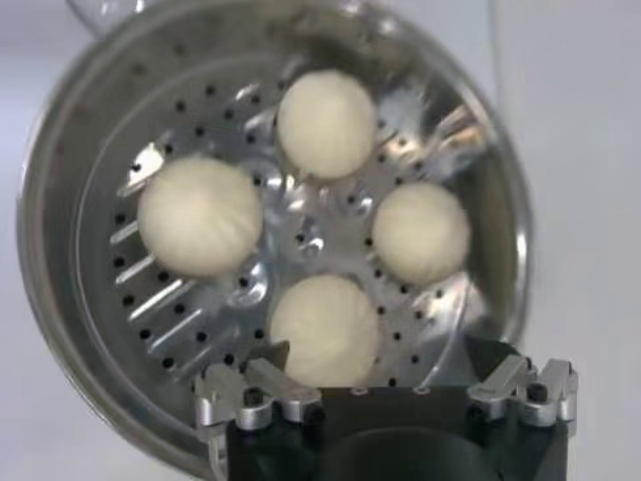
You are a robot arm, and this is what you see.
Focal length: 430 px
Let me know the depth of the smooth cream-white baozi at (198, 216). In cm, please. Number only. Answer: 26
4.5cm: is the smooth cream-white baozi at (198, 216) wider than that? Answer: Yes.
